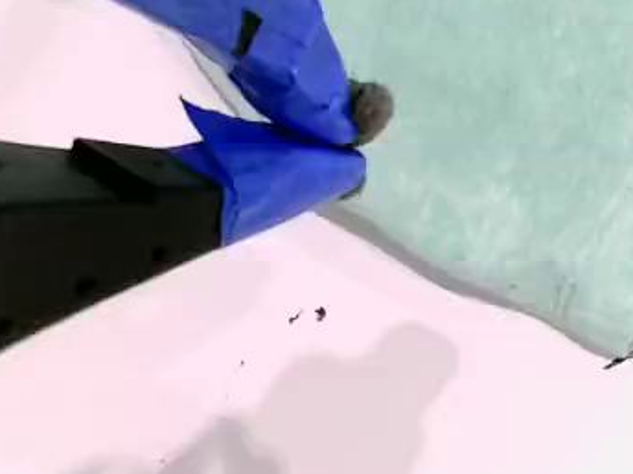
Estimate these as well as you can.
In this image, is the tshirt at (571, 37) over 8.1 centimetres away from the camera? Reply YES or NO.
YES
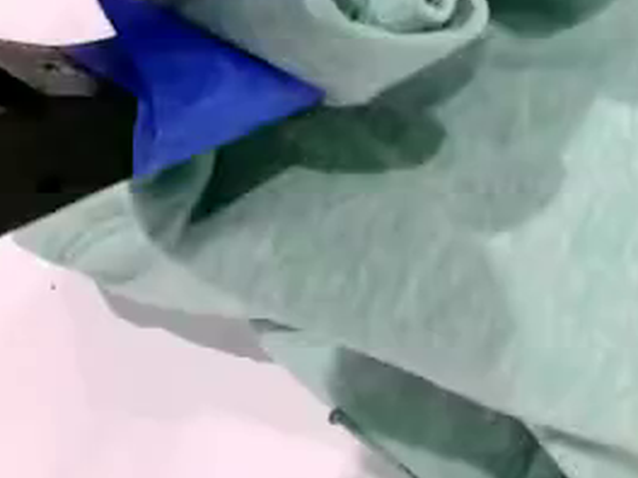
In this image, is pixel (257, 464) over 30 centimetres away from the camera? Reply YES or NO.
NO
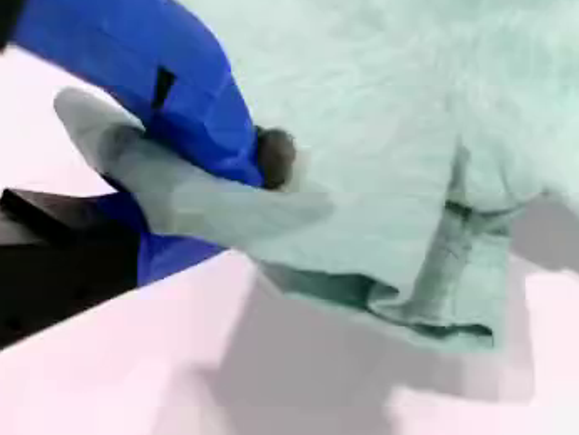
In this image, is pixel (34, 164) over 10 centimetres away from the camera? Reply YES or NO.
YES
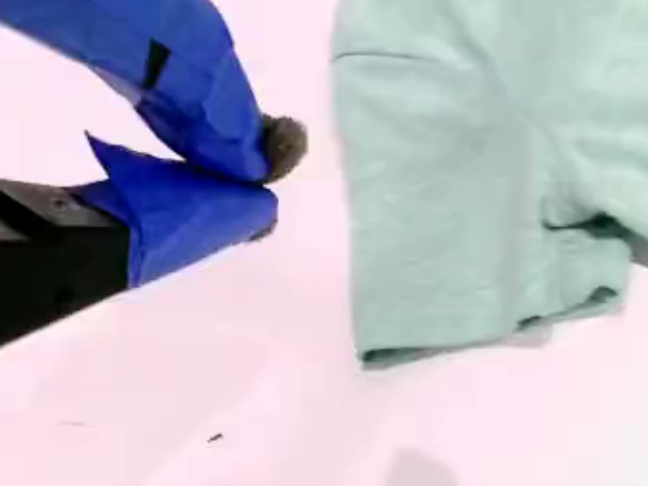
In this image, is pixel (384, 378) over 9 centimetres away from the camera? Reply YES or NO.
YES
